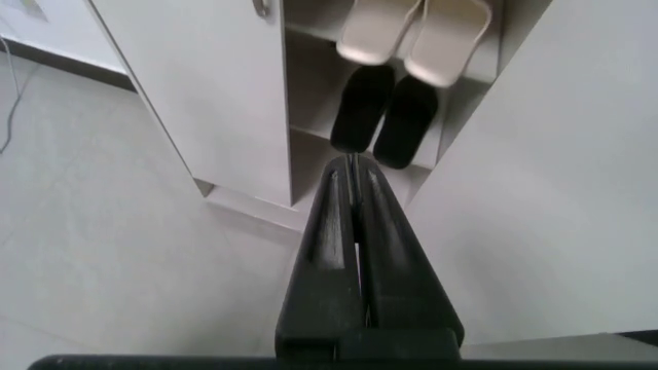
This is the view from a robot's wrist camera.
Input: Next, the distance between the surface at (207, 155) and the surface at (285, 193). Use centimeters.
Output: I'd say 20.0 centimeters.
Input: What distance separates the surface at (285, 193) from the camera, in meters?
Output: I'd estimate 0.805 meters.
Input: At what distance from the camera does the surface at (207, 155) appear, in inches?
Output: 30.6 inches.
